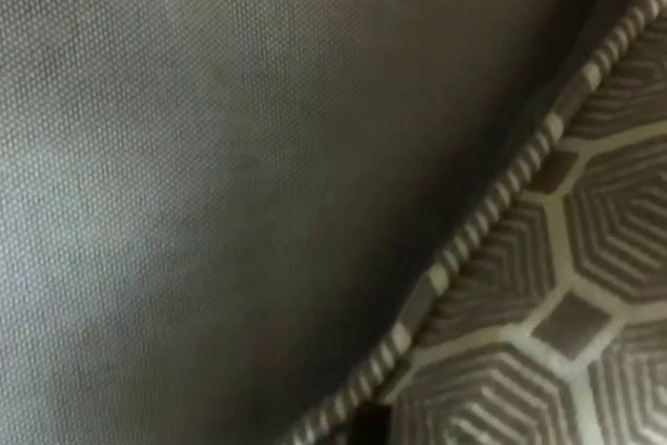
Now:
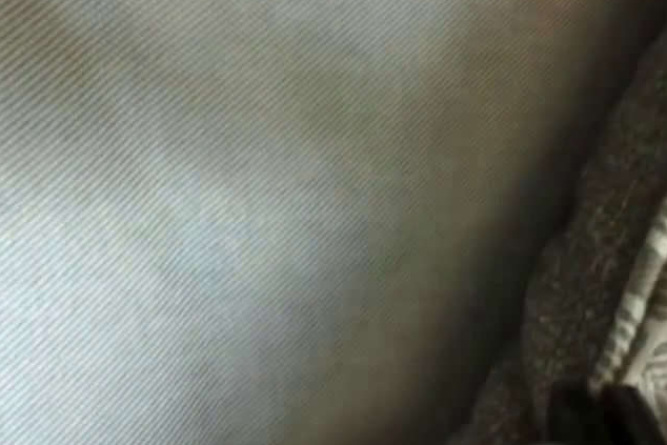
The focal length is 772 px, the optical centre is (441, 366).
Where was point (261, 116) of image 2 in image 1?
out of view
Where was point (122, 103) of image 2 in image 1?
out of view
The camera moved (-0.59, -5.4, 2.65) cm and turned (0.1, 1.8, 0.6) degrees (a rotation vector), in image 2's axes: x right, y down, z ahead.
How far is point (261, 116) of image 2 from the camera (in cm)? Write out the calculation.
Same point in image 1: out of view, so can't triangulate
Depth: about 19.4 cm
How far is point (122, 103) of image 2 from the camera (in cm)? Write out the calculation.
Same point in image 1: out of view, so can't triangulate
Depth: about 17.6 cm
